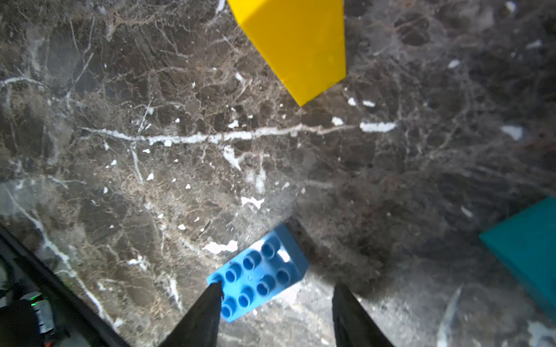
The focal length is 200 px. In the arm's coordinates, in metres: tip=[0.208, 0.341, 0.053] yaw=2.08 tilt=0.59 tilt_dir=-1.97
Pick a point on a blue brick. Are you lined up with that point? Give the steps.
Blue brick: at (271, 265)
Going straight down, the gripper lands at: (288, 272)
Error right in the picture ≈ -0.011 m
Error up in the picture ≈ 0.001 m
Picture right, in the arm's axes = (cos(yaw), sin(yaw)) = (cos(2.08), sin(2.08)) = (-0.487, 0.873)
Picture up, in the arm's axes = (-sin(yaw), cos(yaw)) = (-0.873, -0.487)
Move = error right · picture right + error up · picture up = -0.011 · (-0.487, 0.873) + 0.001 · (-0.873, -0.487) = (0.004, -0.010) m
Goal = tip + move = (0.208, 0.341) + (0.004, -0.010) = (0.212, 0.331) m
Distance to move = √(0.004² + (-0.010)²) = 0.011 m
Lined up (within 0.02 m)? 0.011 < 0.02, so yes
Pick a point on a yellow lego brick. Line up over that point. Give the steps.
Yellow lego brick: at (294, 30)
Going straight down, the gripper lands at: (288, 272)
Error right in the picture ≈ 0.016 m
Error up in the picture ≈ 0.098 m
Picture right, in the arm's axes = (cos(yaw), sin(yaw)) = (cos(2.08), sin(2.08)) = (-0.487, 0.873)
Picture up, in the arm's axes = (-sin(yaw), cos(yaw)) = (-0.873, -0.487)
Move = error right · picture right + error up · picture up = 0.016 · (-0.487, 0.873) + 0.098 · (-0.873, -0.487) = (-0.093, -0.034) m
Goal = tip + move = (0.208, 0.341) + (-0.093, -0.034) = (0.115, 0.307) m
Distance to move = √((-0.093)² + (-0.034)²) = 0.099 m
Lined up before moving (within 0.02 m)? 0.099 ≥ 0.02, so no
